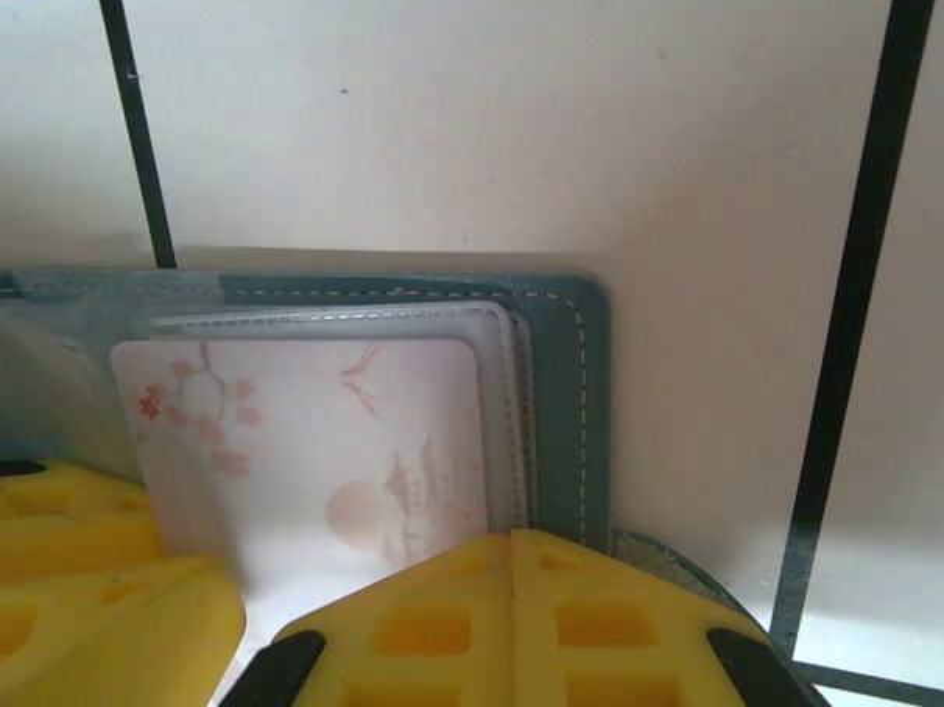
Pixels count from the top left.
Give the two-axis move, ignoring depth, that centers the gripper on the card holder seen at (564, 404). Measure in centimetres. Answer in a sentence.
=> Shift it 0.7 centimeters to the right and 2.6 centimeters up.
